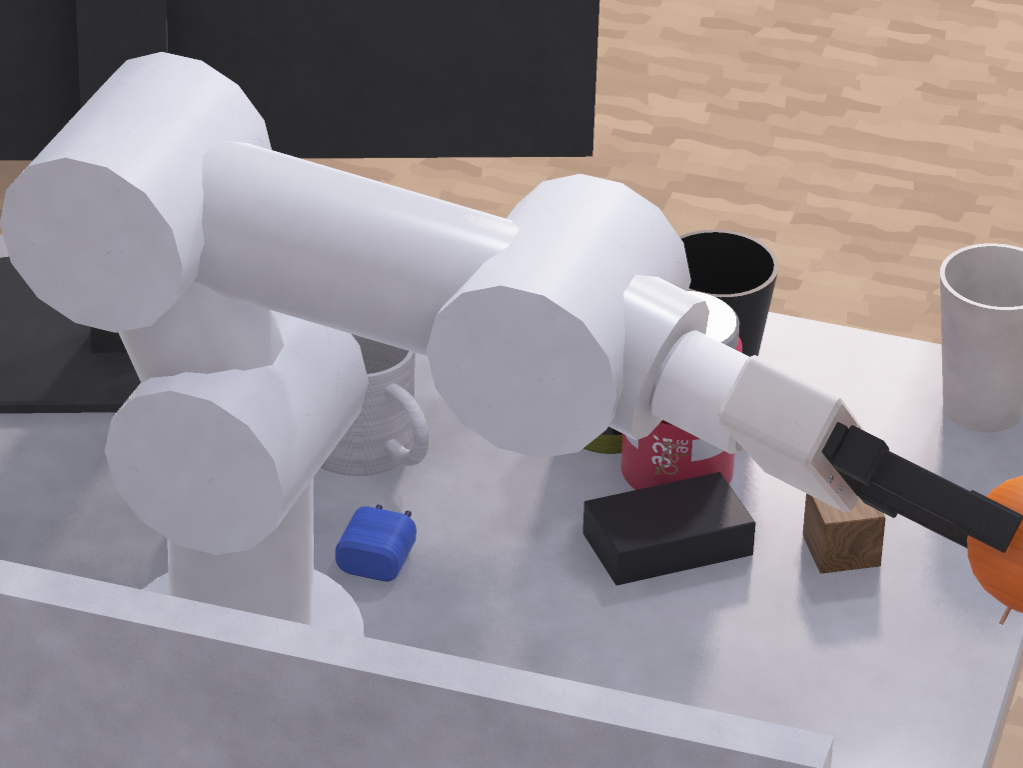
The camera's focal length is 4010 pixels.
Question: Between pixel [48, 198] and the cup at [982, 336], what's closest to the camera?
Answer: pixel [48, 198]

Question: depth of the box at [668, 528]
(in cm) Leave out the unit.
Answer: 247

Question: am i right that pixel [990, 338] is further from camera than pixel [570, 226]
Answer: Yes.

Question: Find the distance between the charger at [376, 543] and the camera. (in cm) Leave out the unit.
Answer: 245

Question: how far away is the cube at [843, 536] from the camera in this shot
(in cm) Leave out the unit.
Answer: 246

Question: How far back from the lens is pixel [641, 331] in cm? Leave out the unit.
Answer: 215

